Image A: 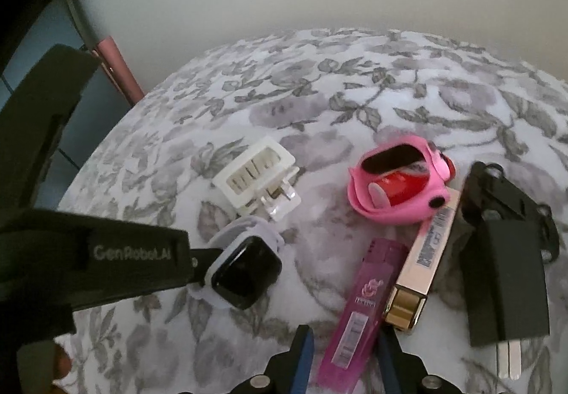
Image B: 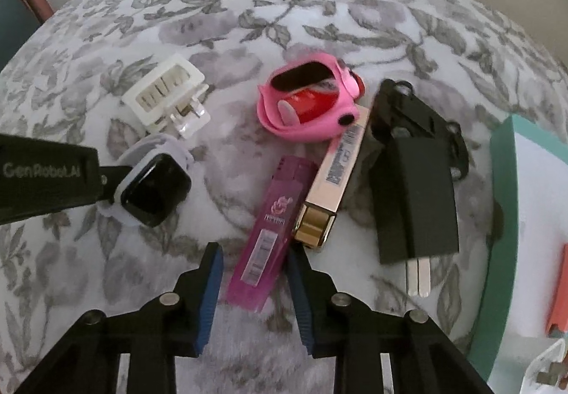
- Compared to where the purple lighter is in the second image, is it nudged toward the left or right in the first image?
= right
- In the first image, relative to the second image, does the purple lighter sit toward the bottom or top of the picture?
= bottom
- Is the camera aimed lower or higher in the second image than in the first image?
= lower
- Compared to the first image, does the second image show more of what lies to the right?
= yes
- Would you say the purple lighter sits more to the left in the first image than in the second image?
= no
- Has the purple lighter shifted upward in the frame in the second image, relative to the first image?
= yes
